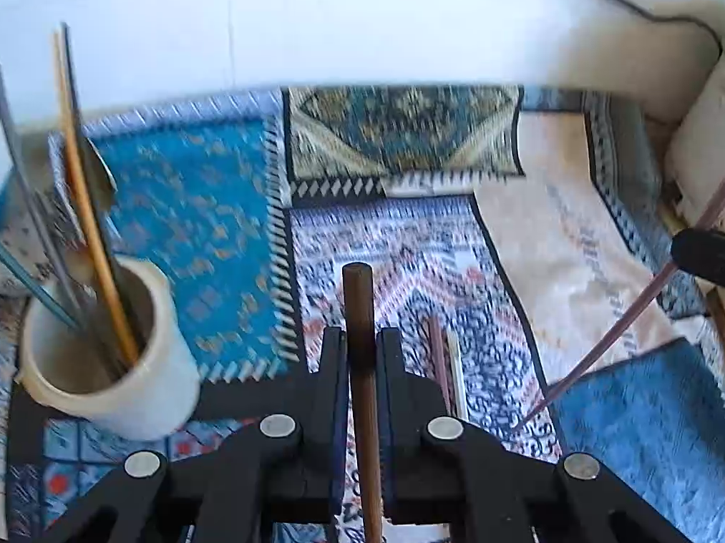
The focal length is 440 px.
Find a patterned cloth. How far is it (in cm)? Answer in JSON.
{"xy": [345, 133], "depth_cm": 42.3}
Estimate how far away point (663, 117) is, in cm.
48.0
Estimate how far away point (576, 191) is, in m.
0.438
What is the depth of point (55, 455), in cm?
21.4
